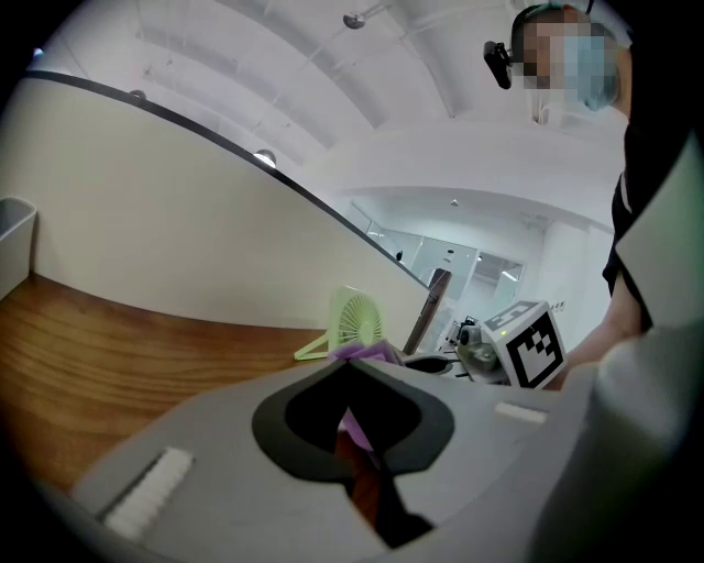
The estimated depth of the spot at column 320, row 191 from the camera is 3.28 m.
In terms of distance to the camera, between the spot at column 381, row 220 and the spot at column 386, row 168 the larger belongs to the spot at column 381, row 220.
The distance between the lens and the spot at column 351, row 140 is 3.16 m.
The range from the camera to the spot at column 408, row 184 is 1.90 m.
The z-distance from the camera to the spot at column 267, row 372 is 0.19 m.
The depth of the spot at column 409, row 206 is 3.81 m.
